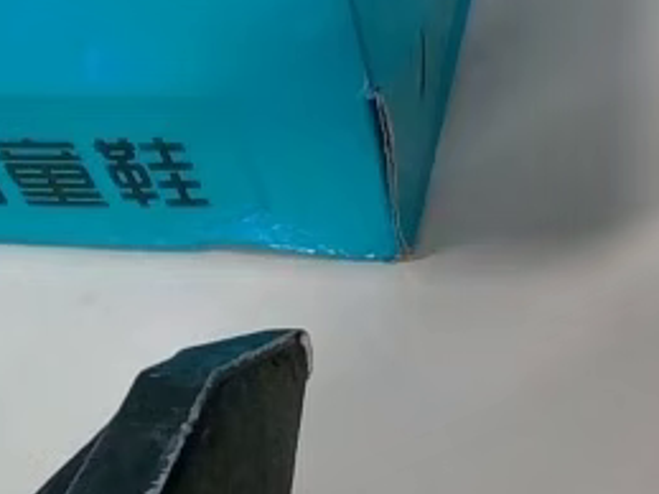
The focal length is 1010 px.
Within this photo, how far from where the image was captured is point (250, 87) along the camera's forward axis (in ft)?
0.526

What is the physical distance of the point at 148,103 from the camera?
6.65 inches

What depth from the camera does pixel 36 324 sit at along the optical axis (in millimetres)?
200

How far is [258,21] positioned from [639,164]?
0.084 metres

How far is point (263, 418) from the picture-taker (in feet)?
0.293

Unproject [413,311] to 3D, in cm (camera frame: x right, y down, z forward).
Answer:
(1.5, 1.2, 18.1)

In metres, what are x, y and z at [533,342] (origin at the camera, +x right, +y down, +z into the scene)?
(0.035, 0.016, 0.170)

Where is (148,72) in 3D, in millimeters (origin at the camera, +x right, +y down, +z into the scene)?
(-27, -26, 163)

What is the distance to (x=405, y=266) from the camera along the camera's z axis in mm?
188

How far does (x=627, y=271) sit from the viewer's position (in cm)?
17.6

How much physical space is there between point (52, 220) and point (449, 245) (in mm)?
75

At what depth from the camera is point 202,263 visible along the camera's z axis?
20.0cm

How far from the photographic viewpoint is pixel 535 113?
0.208 meters

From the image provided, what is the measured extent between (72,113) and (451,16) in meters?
0.082

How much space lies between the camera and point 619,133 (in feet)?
0.655
